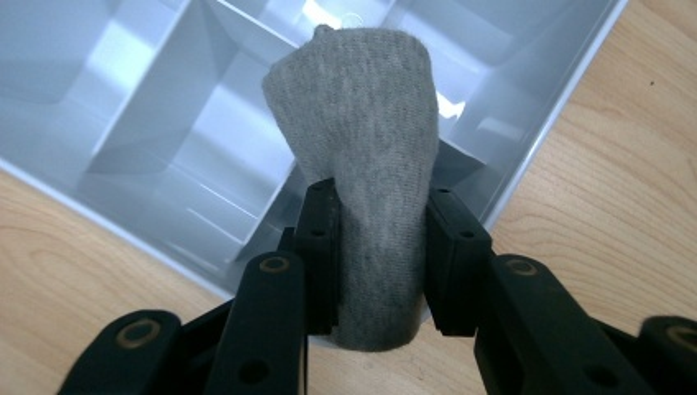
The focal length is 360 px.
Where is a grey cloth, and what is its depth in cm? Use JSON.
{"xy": [349, 91], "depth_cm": 8.4}
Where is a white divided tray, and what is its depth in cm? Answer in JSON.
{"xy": [142, 135], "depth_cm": 14.5}
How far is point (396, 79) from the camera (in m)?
0.084
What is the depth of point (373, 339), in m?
0.088
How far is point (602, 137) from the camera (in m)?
0.189
